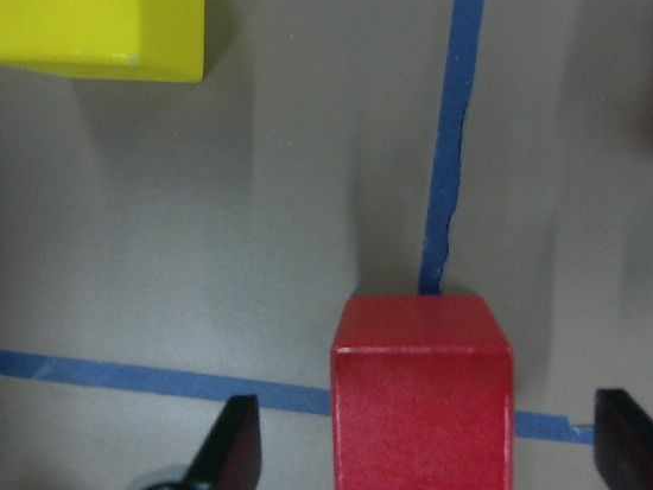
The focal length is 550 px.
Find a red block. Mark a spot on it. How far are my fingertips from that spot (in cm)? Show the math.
Where the fingertips would meet: at (422, 403), depth ≈ 16.0 cm
Red block: at (423, 388), depth ≈ 14.6 cm
Ahead = object depth − fingertip depth = 14.6 − 16.0 = -1.4 cm
Right of the fingertips ≈ -0.1 cm
Down from the fingertips ≈ -0.9 cm
Distance = √(ahead² + right² + down²) = √((-1.4)² + (-0.1)² + (-0.9)²) = 1.7 cm
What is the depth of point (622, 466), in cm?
12.8
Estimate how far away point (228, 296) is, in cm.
19.8
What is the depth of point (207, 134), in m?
0.191
